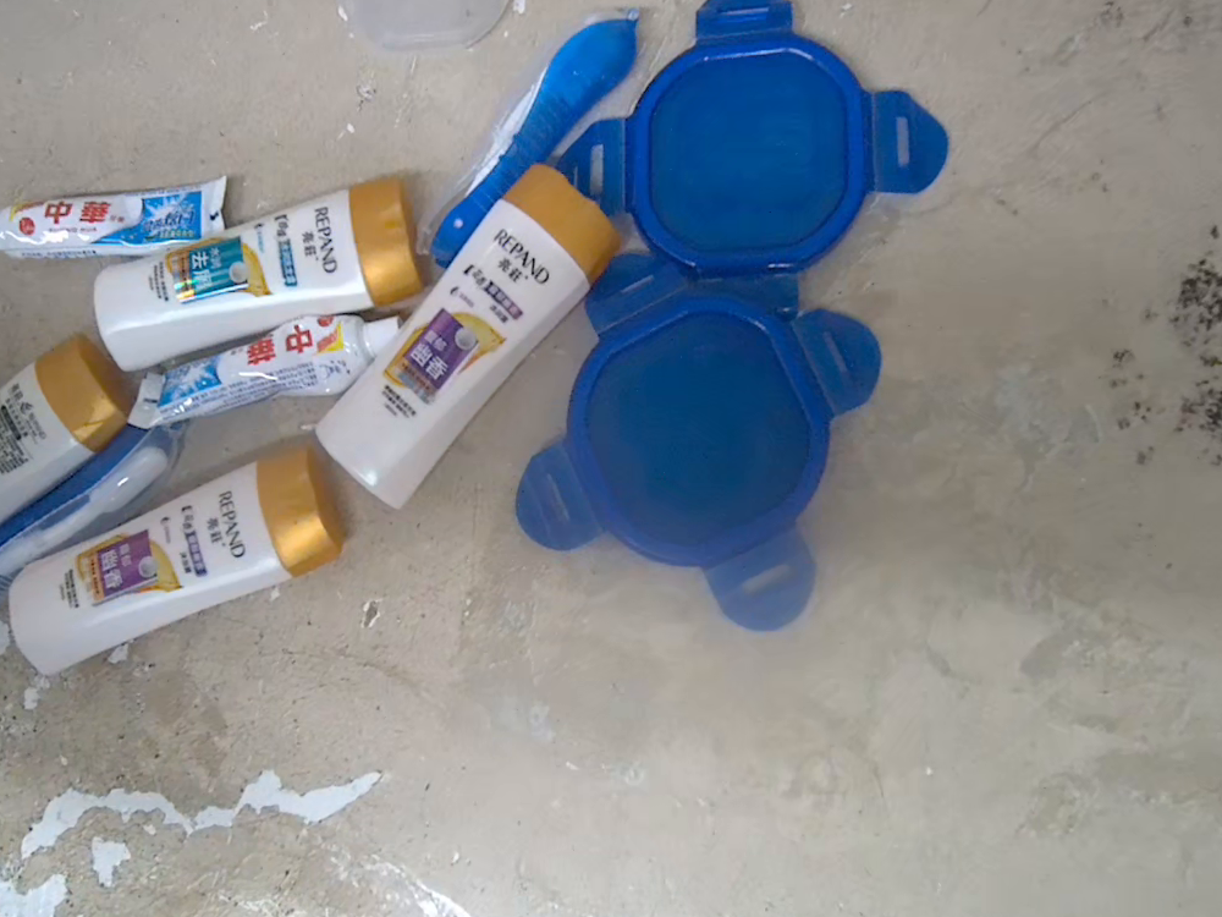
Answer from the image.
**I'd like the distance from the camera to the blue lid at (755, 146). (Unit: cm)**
About 28.7 cm.

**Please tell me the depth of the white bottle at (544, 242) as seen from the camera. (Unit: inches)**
About 10.9 in.

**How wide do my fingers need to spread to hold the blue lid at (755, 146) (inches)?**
About 3.4 in.

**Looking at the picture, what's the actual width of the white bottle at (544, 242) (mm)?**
About 36 mm.

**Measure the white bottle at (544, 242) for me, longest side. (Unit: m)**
About 0.117 m.

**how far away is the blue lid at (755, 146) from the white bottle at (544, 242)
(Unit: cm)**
About 8.2 cm.

